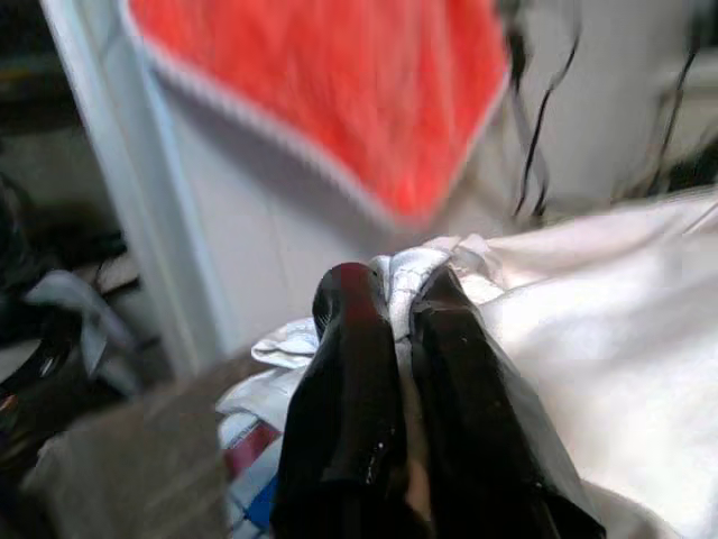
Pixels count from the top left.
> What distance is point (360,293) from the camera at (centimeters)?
8 cm
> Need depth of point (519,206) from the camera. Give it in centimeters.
50 cm
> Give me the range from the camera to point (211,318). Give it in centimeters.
36 cm
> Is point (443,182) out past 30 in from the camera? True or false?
false
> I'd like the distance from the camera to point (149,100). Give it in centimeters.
28 cm
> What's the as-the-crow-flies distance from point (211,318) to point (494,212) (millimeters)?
305 mm
